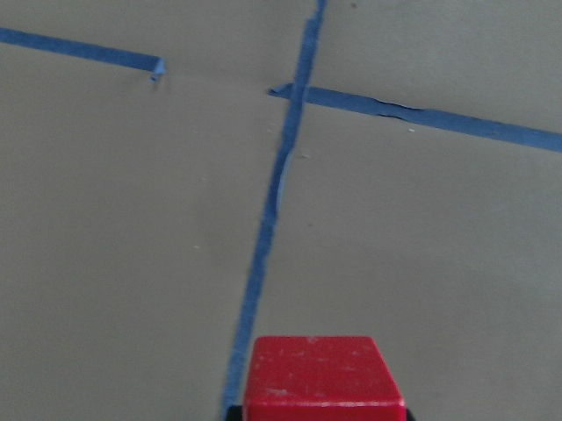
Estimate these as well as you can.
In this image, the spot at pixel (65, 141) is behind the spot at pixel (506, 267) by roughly 1.6 in.
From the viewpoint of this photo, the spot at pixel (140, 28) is 10.4 in away.
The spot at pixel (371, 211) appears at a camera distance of 9.4 in.
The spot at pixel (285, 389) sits 4.5 in from the camera.
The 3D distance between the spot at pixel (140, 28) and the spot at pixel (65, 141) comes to 3.5 in.
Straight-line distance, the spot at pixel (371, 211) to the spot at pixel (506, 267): 3.1 in.
